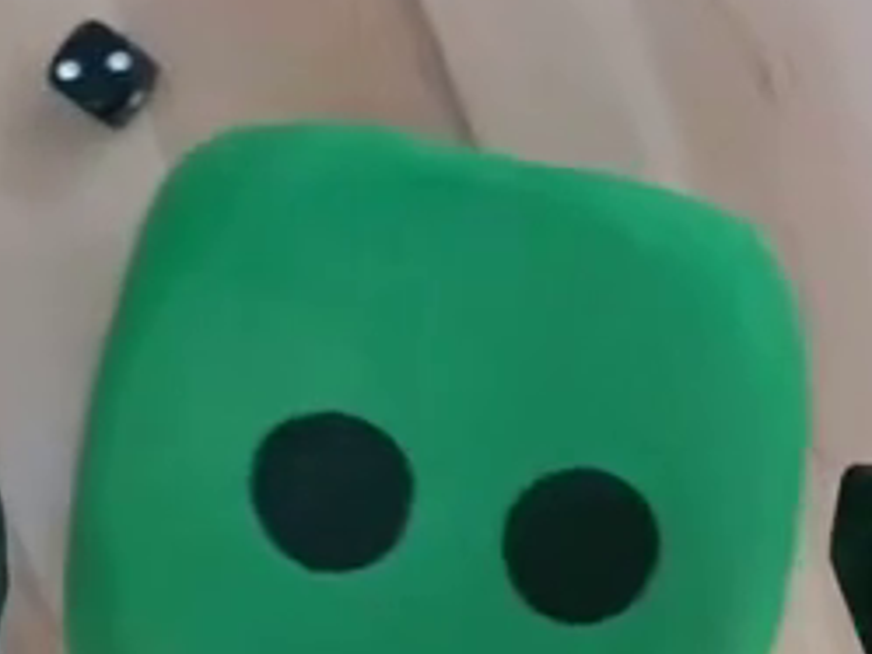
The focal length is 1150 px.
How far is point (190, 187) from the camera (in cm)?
12.7
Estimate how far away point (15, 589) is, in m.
0.200
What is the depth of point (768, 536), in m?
0.122
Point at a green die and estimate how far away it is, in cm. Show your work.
Location: (439, 477)
Edges: (87, 424), (786, 570)
Span in pixels = √((786 - 87)² + (570 - 424)²) = 714 px
Physical span ≈ 7.7 cm
Depth = focal length × physical span / span in pixels = 1150 × 7.7 / 714 = 12.4 cm
